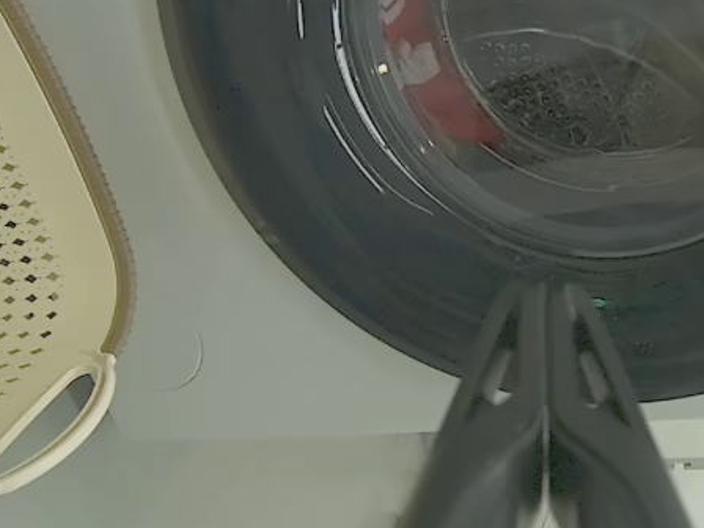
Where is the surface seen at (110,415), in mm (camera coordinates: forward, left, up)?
(630, 170, -112)

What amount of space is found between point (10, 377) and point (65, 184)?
121 millimetres

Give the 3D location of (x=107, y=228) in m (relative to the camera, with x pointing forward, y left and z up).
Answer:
(0.508, 0.141, 0.021)

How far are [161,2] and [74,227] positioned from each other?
0.530 ft

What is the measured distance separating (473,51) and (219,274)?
0.22 metres

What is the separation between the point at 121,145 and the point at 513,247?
0.820 feet

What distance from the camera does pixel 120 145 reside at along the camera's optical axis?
520 mm

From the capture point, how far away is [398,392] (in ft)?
1.81

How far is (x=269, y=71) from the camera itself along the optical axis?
457mm

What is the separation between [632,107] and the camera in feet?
1.53

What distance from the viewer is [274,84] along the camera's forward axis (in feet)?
1.51

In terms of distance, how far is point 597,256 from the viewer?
18.85 inches

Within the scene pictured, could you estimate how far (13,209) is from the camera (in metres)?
0.52

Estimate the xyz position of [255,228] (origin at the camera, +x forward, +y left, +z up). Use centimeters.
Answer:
(47.9, 5.4, 2.0)

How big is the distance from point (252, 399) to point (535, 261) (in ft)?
0.75

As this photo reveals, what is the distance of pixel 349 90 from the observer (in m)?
0.50

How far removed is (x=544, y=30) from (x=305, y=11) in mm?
147

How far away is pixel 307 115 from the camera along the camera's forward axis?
47.8cm
